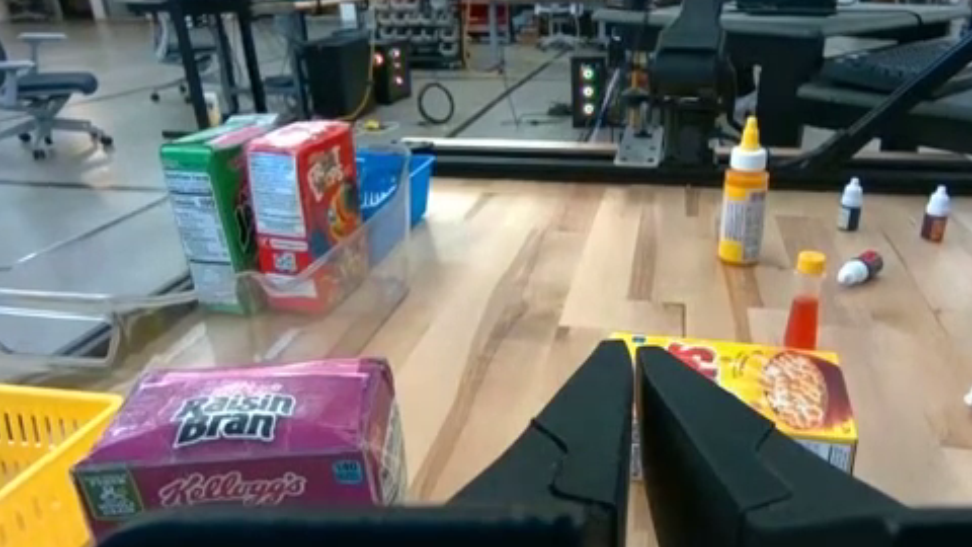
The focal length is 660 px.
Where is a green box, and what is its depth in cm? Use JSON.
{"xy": [205, 159], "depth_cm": 43.3}
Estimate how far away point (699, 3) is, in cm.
66.5
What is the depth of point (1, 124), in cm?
334.6
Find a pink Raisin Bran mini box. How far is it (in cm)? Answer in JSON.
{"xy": [268, 434], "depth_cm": 17.8}
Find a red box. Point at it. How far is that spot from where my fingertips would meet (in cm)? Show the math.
Where the fingertips would meet: at (634, 370), depth ~ 11.0 cm
Red box: at (304, 154), depth ~ 44.5 cm
Forward = object depth - fingertip depth = 44.5 - 11.0 = 33.5 cm
Right of the fingertips ~ -19.3 cm
Down from the fingertips ~ -8.8 cm
Straight-line distance = sqrt(forward**2 + right**2 + down**2) = sqrt(33.5**2 + (-19.3)**2 + (-8.8)**2) = 39.7 cm
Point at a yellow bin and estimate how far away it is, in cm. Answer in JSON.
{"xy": [7, 434], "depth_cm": 32.8}
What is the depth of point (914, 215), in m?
0.65
